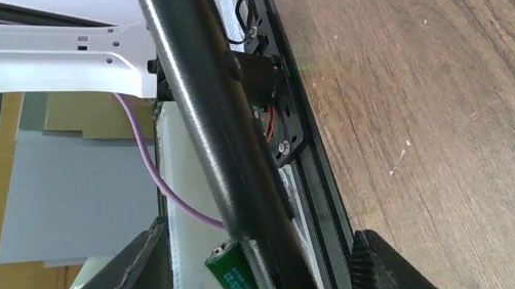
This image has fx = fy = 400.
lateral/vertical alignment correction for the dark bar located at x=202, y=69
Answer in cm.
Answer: Left by 1.4 centimetres, then up by 4.7 centimetres
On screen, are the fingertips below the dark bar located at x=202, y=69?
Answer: Yes
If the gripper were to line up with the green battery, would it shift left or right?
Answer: Left
